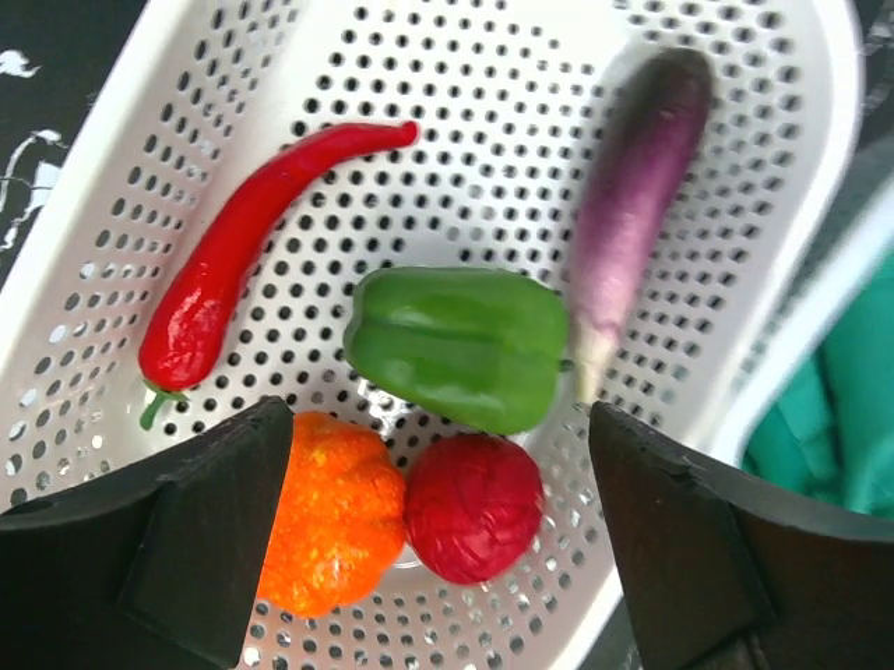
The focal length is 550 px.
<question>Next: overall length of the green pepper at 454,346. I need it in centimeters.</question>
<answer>8.7 centimeters</answer>
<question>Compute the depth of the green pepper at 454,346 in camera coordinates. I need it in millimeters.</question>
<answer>212 millimeters</answer>
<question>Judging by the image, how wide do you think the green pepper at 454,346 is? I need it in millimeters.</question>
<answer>59 millimeters</answer>
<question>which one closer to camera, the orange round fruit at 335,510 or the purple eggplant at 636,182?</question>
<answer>the orange round fruit</answer>
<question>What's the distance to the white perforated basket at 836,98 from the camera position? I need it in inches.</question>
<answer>8.6 inches</answer>
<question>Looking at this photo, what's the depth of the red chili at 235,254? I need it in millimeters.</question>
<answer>221 millimeters</answer>
